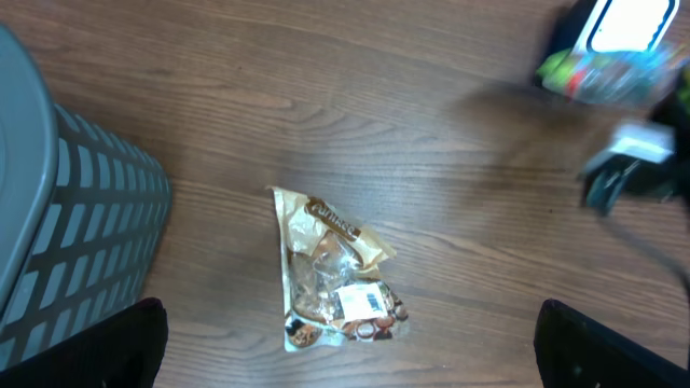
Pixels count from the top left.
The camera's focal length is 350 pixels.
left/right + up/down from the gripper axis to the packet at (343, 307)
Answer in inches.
left: 0.2, down: 9.2

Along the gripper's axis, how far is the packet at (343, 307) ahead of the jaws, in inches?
9.7

